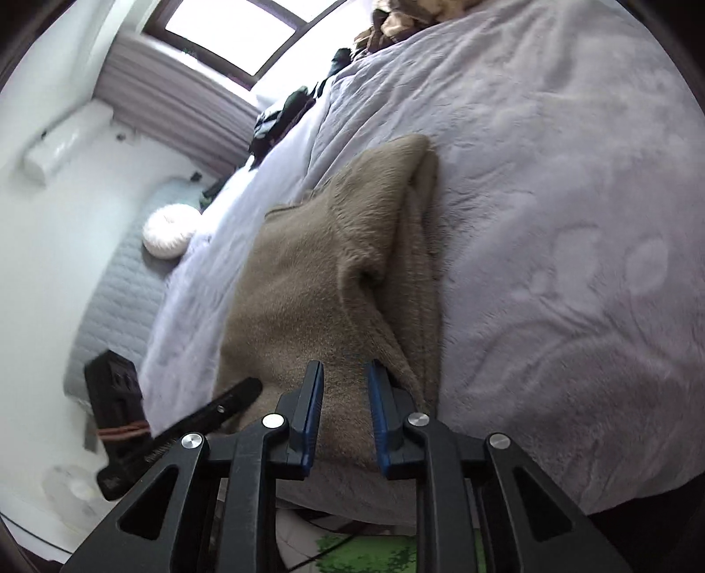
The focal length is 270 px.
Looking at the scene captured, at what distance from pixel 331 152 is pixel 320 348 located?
35.8 cm

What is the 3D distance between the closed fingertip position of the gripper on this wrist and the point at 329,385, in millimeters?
13

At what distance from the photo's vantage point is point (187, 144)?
1794mm

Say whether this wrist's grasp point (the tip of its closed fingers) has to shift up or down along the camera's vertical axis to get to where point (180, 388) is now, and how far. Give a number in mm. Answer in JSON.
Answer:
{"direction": "down", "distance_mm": 122}

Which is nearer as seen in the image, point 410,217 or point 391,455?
point 391,455

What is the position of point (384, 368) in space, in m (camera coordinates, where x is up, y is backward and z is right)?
(-0.028, -0.110, 0.016)

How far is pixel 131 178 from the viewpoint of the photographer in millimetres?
1461

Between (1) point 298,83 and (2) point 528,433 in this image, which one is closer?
(2) point 528,433

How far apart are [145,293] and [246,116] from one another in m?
1.474

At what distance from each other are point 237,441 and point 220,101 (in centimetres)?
227.3

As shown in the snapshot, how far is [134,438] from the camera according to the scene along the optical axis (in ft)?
0.478

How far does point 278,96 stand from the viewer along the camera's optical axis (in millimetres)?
1556

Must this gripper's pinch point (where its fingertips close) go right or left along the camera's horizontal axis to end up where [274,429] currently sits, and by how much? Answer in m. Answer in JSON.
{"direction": "left", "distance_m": 0.023}

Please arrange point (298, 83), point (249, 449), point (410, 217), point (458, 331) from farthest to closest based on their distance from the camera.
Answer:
point (298, 83)
point (410, 217)
point (458, 331)
point (249, 449)

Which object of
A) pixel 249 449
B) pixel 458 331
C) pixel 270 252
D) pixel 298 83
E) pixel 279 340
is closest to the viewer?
pixel 249 449

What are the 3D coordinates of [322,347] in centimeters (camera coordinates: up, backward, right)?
(-2.5, -14.6, -1.2)

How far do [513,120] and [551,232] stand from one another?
136mm

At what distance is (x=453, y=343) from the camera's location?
0.344 ft

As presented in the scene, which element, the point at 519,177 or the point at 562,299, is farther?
the point at 519,177

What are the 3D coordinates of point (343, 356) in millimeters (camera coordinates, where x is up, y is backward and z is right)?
(-28, -135, -1)

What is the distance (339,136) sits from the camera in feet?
1.267

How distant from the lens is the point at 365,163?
0.177 metres

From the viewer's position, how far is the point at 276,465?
0.222 feet

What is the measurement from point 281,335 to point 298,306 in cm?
2.4

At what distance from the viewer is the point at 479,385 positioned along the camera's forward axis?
88mm

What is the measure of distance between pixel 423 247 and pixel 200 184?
2108 millimetres

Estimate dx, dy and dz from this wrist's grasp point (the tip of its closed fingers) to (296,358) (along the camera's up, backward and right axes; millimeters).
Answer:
(3, -30, -30)
